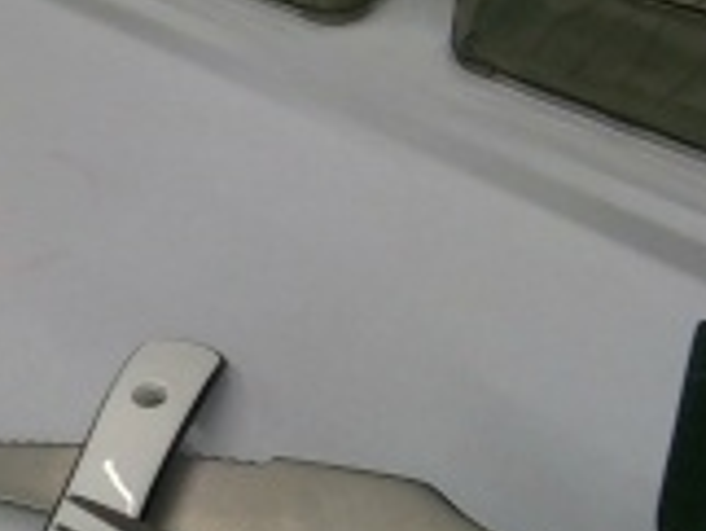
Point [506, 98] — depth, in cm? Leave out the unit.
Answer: 23.2
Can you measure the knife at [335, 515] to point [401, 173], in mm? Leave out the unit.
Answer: 84
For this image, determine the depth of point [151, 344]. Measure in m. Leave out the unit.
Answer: 0.177
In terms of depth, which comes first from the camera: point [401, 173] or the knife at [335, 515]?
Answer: knife at [335, 515]
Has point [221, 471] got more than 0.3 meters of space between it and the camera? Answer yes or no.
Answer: No
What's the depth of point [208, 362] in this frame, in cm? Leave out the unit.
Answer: 17.3
